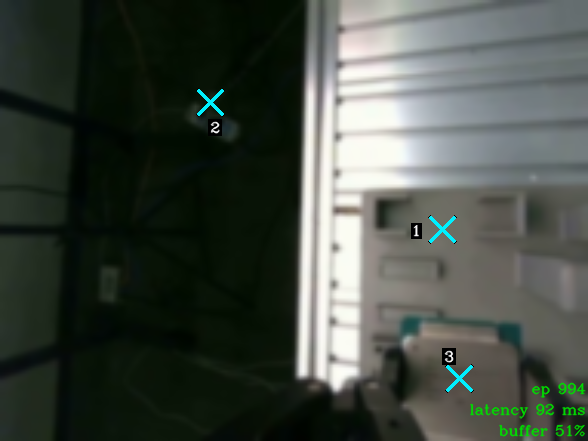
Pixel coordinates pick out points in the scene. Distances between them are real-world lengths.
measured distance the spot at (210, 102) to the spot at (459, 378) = 1.29 m.
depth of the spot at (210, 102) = 1.28 m.
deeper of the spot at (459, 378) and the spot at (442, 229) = The spot at (442, 229).
